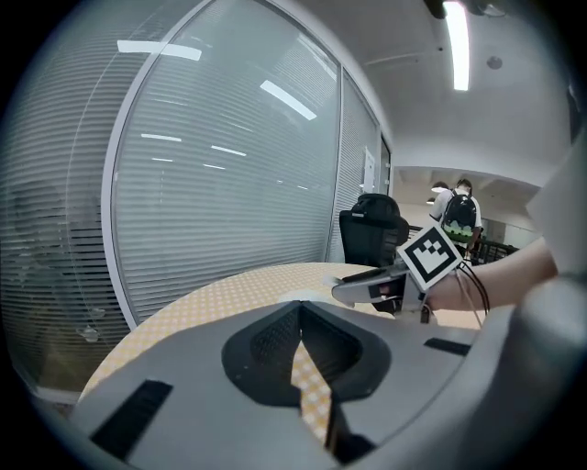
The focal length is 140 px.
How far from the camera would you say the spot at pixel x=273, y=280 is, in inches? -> 17 inches or so.
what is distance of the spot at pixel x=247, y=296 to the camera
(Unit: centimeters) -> Its depth is about 32 centimeters.
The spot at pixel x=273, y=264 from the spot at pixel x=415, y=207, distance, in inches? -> approx 140 inches
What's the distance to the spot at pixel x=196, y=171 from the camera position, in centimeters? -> I'd say 37 centimeters.
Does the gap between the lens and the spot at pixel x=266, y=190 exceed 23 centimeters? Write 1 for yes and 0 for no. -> 1
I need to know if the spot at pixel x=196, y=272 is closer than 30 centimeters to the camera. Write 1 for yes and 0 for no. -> 0
